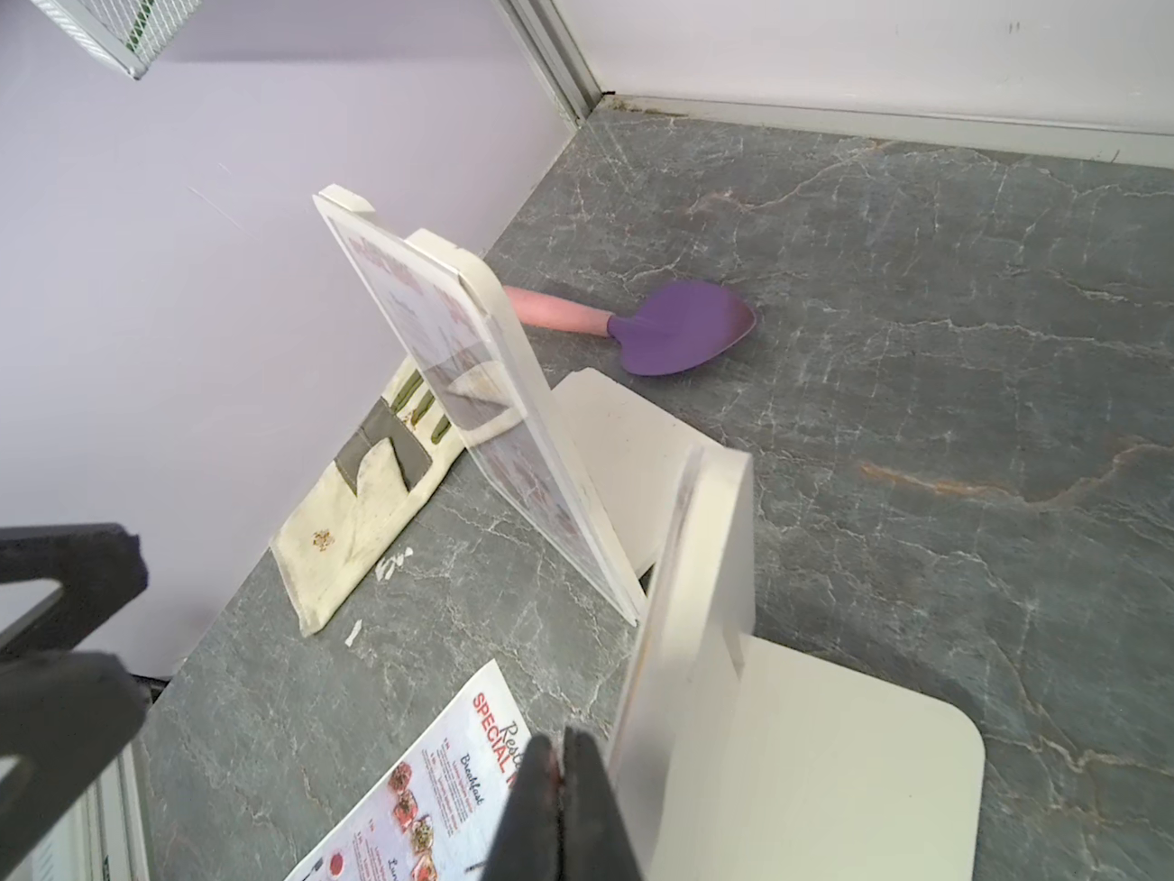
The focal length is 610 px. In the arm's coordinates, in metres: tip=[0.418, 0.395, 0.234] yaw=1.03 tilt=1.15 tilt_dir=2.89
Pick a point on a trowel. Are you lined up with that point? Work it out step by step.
Trowel: pixel (677, 341)
Going straight down, the gripper lands at: (836, 839)
Error right in the image ≈ -0.035 m
Error up in the image ≈ 0.257 m
Image right, in the arm's axes = (cos(yaw), sin(yaw)) = (cos(1.03), sin(1.03)) = (0.515, 0.857)
Image up, in the arm's axes = (-sin(yaw), cos(yaw)) = (-0.857, 0.515)
Move = error right × image right + error up × image up = -0.035 × (0.515, 0.857) + 0.257 × (-0.857, 0.515) = (-0.238, 0.102) m
Target = tip + move = (0.418, 0.395) + (-0.238, 0.102) = (0.180, 0.497) m
Distance to move = √((-0.238)² + 0.102²) = 0.259 m
Lined up (within 0.02 m)? 0.259 ≥ 0.02, so no
